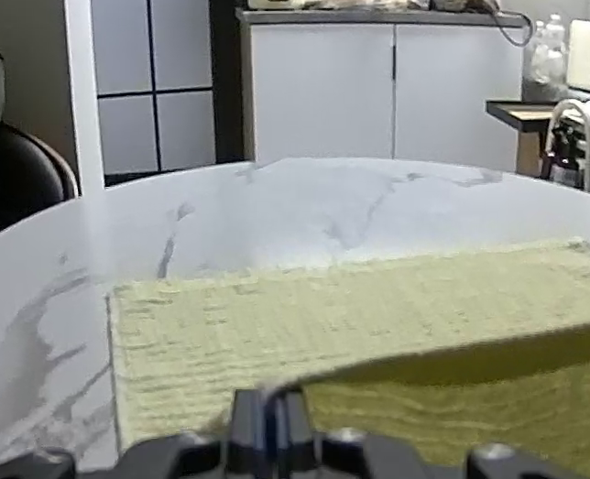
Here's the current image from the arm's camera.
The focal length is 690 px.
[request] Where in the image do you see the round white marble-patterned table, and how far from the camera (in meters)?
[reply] 175,212, 0.55 meters
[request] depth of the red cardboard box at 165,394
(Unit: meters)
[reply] The camera can't see the red cardboard box from here.
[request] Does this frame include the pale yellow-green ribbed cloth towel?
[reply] yes
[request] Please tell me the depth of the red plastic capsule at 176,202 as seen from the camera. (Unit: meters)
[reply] I'd need a view that shows the red plastic capsule, and this one doesn't.
